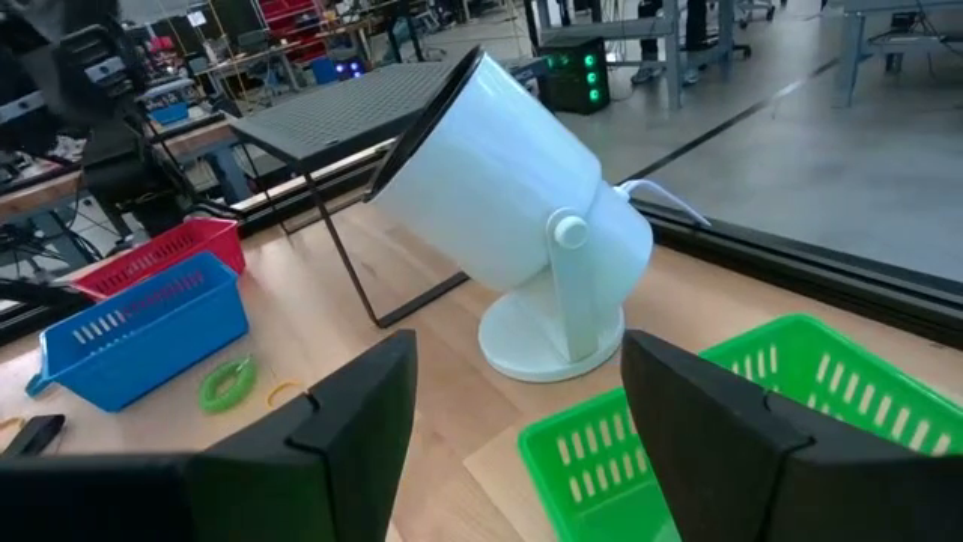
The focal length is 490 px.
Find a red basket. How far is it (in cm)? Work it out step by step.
Pixel: (142, 261)
Opposite edges: (95, 269), (237, 242)
Apparent size = √((237 - 95)² + (269 - 242)²) = 145 px
Physical size ≈ 16.1 cm
Depth = focal length · physical size / apparent size = 490 · 16.1 / 145 = 54.4 cm
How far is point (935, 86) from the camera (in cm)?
235.8
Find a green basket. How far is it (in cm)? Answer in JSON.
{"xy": [583, 453], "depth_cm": 22.4}
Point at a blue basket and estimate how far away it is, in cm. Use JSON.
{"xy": [122, 347], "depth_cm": 38.3}
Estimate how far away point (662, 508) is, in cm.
22.7
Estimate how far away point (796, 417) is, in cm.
6.7
